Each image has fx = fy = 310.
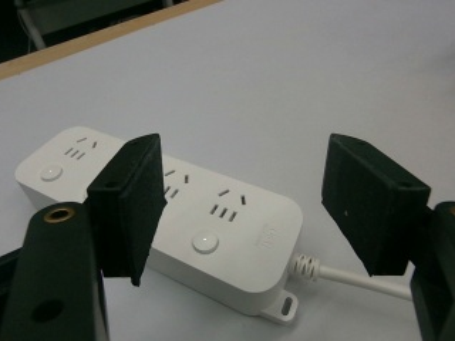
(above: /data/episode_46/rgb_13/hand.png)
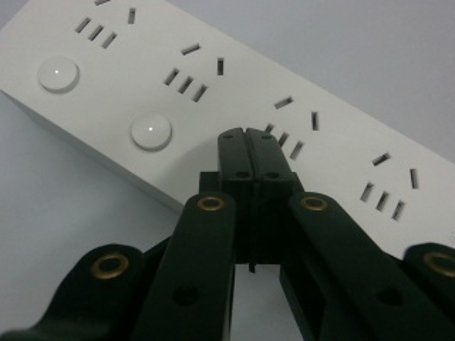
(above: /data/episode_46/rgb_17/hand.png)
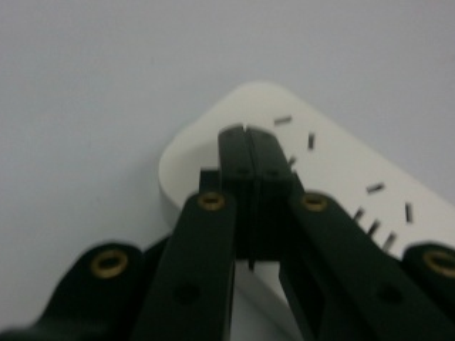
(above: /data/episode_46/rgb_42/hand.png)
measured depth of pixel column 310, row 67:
0.182m
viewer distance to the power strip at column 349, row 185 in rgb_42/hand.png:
0.111m
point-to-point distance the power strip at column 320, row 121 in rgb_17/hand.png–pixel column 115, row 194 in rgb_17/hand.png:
0.091m
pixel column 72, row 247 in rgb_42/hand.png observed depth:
0.121m
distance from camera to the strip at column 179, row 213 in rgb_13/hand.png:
0.190m
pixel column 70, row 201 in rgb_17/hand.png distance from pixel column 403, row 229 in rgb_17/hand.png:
0.133m
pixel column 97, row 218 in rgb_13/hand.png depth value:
0.077m
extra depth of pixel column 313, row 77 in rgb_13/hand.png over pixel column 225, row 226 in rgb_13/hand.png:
0.171m
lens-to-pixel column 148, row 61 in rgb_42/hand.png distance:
0.171m
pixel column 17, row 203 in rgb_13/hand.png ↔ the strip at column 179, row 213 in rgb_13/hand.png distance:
0.145m
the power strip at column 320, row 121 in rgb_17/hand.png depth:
0.118m
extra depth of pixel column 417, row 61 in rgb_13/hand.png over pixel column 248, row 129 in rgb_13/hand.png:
0.077m
